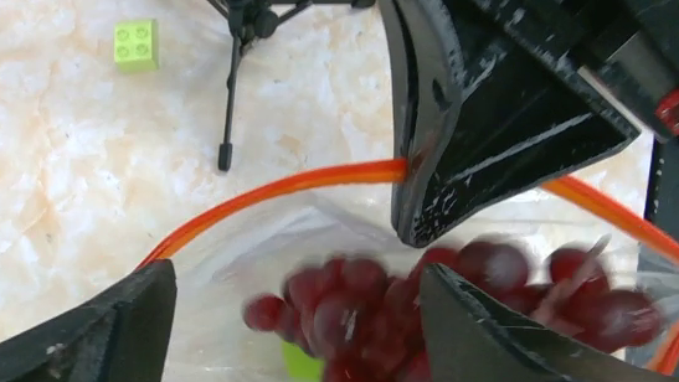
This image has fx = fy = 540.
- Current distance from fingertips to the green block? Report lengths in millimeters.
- Roughly 358 mm.
